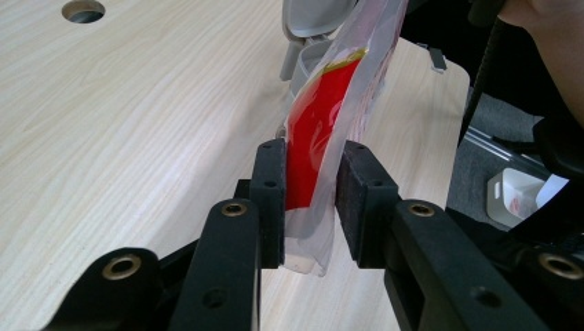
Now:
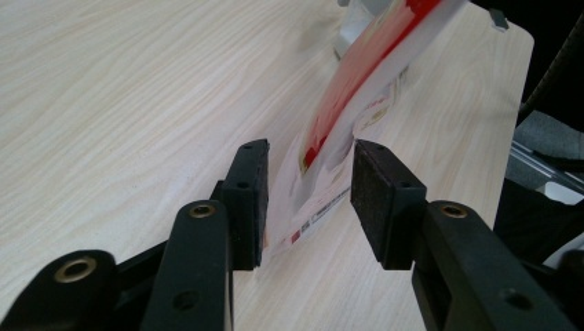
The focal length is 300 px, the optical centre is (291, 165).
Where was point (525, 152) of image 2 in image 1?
[485, 138]
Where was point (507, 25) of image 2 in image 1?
[445, 65]
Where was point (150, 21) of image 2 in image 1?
[97, 124]
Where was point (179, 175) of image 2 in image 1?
hidden
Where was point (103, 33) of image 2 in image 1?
[51, 148]
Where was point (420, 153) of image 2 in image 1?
hidden
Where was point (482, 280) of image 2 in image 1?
on the gripper
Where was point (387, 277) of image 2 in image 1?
out of view
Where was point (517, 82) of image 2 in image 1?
[453, 129]
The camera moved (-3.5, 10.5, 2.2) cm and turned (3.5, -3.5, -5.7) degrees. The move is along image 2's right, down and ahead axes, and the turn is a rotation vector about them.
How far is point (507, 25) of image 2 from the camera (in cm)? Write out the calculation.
In image 1: (445, 65)
Lens distortion: small
Without the rotation = (445, 65) rotated by (-3.5, 3.5, 5.7) degrees = (475, 99)
Shift in y = 99 - 25 = 74 px
Pixels from centre = 99 - 165 = -66 px
Depth = (focal length * move down - pixels from centre * move ahead) / shift = (300 * 10.5 - (-66) * 2.2) / 74 = (3150 - (-145.2)) / 74 = 3295.2 / 74 = 44.5 cm
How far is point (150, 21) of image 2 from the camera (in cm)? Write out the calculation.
In image 1: (97, 124)
Lens distortion: small
Without the rotation = (97, 124) rotated by (-3.5, 3.5, 5.7) degrees = (127, 126)
Shift in y = 126 - 21 = 105 px
Pixels from centre = 126 - 165 = -39 px
Depth = (focal length * move down - pixels from centre * move ahead) / shift = (300 * 10.5 - (-39) * 2.2) / 105 = (3150 - (-85.8)) / 105 = 3235.8 / 105 = 30.8 cm
